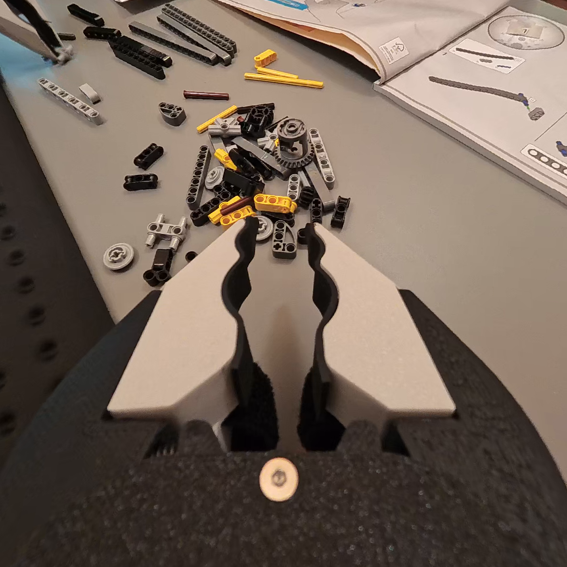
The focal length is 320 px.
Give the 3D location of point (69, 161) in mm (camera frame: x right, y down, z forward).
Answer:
(-165, -96, 240)

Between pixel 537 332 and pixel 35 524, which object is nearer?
pixel 35 524

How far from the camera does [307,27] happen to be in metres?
0.277

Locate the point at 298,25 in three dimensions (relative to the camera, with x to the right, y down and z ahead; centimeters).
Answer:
(1.4, -24.6, 28.2)

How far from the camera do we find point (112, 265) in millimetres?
195

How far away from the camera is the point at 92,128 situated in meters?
0.255

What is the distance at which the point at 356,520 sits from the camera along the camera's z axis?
4.8 cm

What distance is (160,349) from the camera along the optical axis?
7.7cm

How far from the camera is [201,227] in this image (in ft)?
0.685

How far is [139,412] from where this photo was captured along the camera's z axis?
66 mm

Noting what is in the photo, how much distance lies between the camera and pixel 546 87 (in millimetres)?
245

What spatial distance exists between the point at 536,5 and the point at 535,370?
38.3cm

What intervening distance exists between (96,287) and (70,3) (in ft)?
1.288

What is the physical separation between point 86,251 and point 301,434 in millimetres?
170

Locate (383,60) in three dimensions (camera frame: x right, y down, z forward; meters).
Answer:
(0.082, -0.184, 0.246)

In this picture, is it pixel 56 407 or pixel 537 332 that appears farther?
pixel 537 332

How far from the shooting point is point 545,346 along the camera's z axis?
0.167 meters

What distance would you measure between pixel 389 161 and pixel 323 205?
0.067 m

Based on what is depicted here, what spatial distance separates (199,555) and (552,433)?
173mm

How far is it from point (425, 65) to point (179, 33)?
24.4cm
